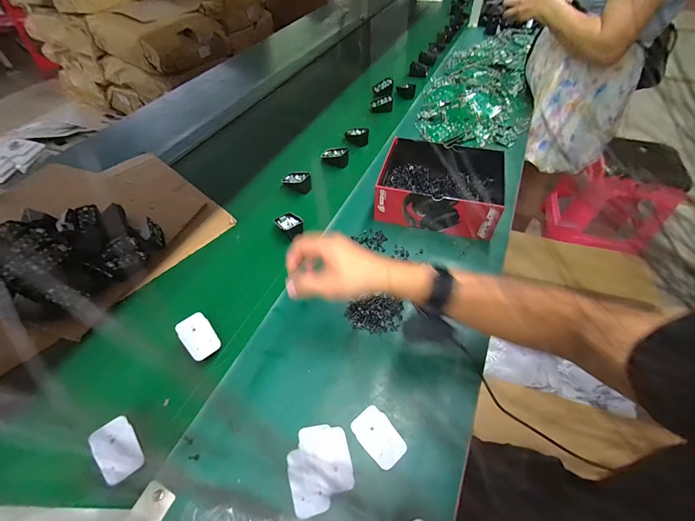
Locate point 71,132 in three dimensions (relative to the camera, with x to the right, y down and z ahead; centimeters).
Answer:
(-153.8, -71.3, 174.7)

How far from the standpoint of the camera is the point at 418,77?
116.9 centimetres

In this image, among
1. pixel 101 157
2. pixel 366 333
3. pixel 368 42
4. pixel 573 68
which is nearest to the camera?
pixel 366 333

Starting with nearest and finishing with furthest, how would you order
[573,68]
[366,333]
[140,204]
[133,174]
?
[366,333] < [140,204] < [133,174] < [573,68]

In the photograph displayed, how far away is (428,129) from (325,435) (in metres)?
0.80

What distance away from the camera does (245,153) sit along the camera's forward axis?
1.11 m

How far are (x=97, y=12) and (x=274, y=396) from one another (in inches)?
90.59

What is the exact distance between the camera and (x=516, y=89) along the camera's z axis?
3.544 feet

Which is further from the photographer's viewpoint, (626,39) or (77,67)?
(77,67)

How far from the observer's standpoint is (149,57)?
64.01 inches

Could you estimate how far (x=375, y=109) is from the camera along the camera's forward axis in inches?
38.57

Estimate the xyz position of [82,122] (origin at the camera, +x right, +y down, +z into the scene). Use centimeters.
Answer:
(-159.8, -82.9, 188.7)

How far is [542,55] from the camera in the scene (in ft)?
3.12

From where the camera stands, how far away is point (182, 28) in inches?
66.63

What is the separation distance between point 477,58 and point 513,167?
0.60 metres

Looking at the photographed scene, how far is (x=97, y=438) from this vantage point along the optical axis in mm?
383

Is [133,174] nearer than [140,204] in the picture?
No

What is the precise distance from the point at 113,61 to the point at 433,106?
75.36 inches

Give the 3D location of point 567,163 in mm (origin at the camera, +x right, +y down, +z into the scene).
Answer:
(782, -343, 1113)

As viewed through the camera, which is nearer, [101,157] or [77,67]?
[101,157]

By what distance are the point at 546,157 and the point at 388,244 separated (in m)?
0.73

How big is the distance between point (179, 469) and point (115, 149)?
1021 millimetres

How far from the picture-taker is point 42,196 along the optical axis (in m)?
0.71
